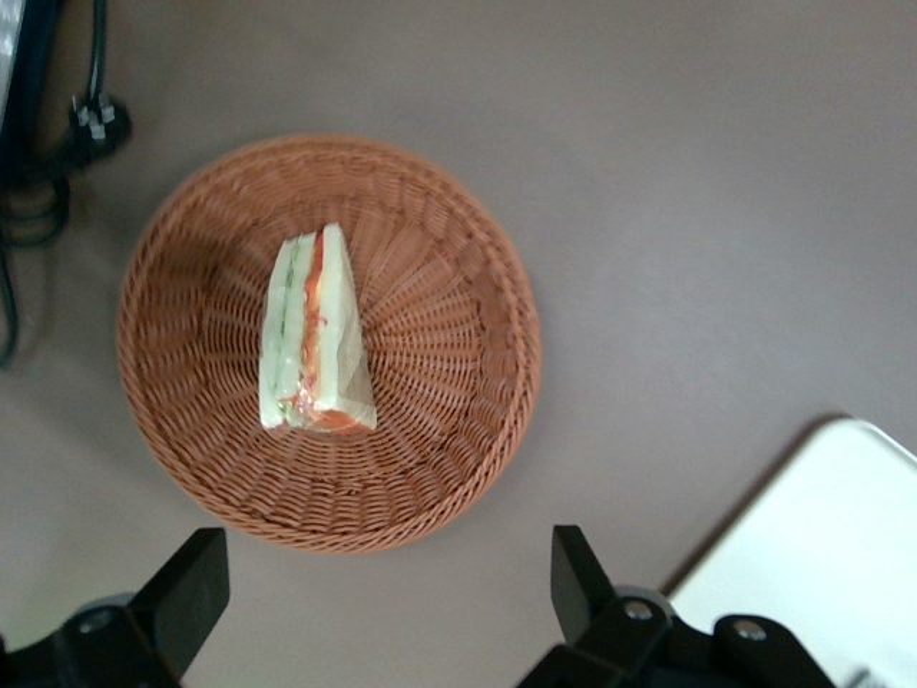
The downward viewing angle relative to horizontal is 81 degrees.
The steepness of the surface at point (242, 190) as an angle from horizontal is 53 degrees.
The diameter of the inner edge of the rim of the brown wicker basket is 274 mm.
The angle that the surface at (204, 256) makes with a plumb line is 33 degrees.
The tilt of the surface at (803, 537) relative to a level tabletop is 0 degrees.
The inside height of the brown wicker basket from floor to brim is 47 mm.
